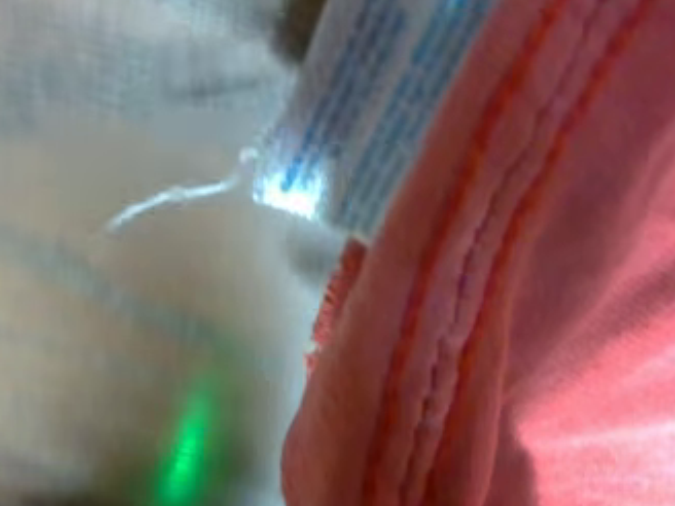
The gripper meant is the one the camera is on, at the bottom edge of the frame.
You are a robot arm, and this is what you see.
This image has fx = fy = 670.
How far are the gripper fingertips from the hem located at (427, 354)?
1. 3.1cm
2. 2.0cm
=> 1
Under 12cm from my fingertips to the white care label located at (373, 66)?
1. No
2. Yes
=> 2
